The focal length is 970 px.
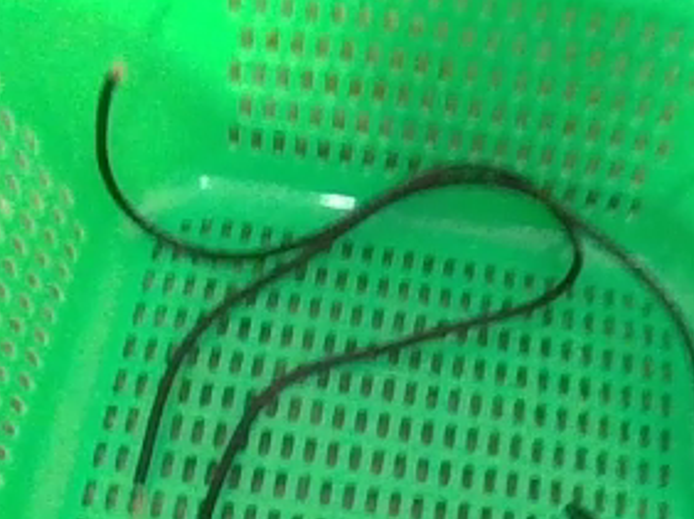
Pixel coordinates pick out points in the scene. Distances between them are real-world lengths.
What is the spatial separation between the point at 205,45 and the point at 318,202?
0.206 feet

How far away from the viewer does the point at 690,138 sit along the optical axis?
0.938 ft

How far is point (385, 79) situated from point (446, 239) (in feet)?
0.18

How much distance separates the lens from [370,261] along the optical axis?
0.31 m

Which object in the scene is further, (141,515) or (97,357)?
(97,357)

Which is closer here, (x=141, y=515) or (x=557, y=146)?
(x=141, y=515)

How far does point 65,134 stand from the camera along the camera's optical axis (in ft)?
0.89

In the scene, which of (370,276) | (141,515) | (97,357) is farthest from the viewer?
(370,276)

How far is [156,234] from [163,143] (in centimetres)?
2.8

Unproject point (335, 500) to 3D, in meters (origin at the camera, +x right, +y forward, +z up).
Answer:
(-0.003, 0.269, -0.069)

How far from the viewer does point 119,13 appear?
0.870 feet

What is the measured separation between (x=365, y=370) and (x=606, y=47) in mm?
113

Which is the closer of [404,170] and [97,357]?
[97,357]

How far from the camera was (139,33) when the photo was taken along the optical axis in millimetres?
272

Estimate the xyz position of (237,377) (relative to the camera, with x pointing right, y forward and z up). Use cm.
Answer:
(-3.2, 28.6, -3.5)

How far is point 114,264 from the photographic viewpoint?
0.977 ft

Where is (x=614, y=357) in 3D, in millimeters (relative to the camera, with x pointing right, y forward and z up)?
(83, 299, -31)

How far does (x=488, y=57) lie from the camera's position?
0.28 metres

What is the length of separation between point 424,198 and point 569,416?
0.08m

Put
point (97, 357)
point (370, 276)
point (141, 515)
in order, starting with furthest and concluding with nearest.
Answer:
point (370, 276)
point (97, 357)
point (141, 515)

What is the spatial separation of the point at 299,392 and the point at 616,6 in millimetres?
137

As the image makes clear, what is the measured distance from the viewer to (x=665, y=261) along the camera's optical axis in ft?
1.02

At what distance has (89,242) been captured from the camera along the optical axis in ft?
0.95
